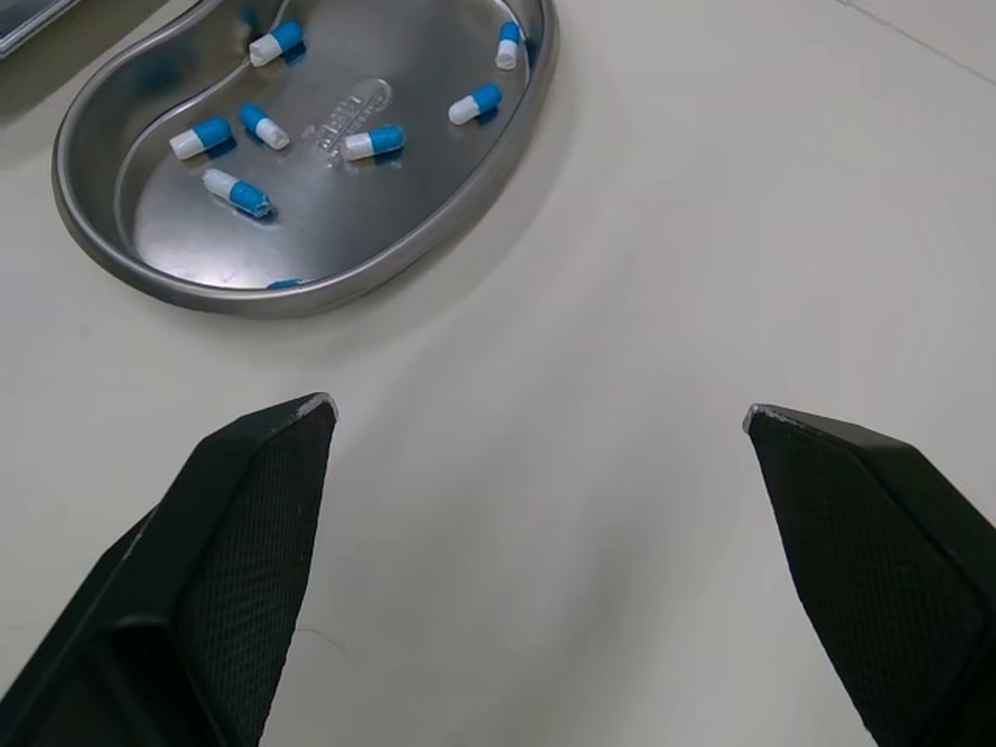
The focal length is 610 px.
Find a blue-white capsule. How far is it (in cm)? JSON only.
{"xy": [234, 190], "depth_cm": 18.8}
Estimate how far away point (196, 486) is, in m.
0.065
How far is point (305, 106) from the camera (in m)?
0.208
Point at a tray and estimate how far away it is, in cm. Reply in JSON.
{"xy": [382, 61], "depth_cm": 21.8}
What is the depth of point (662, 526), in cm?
16.7
